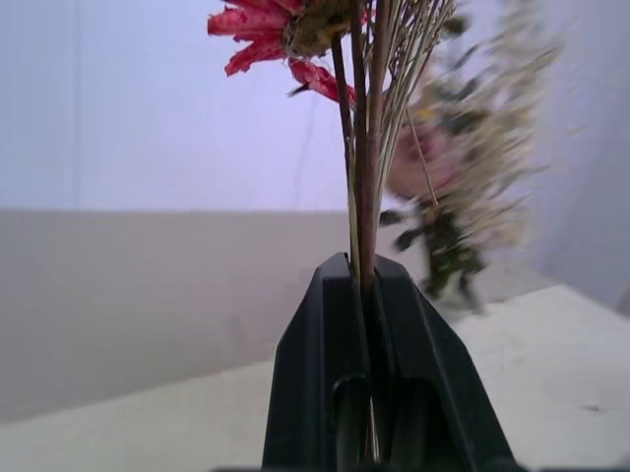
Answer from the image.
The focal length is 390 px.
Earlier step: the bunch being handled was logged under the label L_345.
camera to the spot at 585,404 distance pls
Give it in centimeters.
Around 43.9 cm.
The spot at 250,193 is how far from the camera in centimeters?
72.0 cm.
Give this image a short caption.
Gripper holding dried-looking flowers
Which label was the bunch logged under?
L_345
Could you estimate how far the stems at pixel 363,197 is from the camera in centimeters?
It's roughly 7.8 cm from the lens.
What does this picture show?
A black gripper is holding a small bunch of flower stems in front of a white surface with another, blurred bouquet behind.
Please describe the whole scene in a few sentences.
A dark gripper holds a bundle of thin, dried-looking stems upright, with a red flower near the top. Behind it, a blurry bouquet with a pink bloom and pale, wispy sprays rests on a white surface. The background is plain, with a pale upper part and a greyer band below.
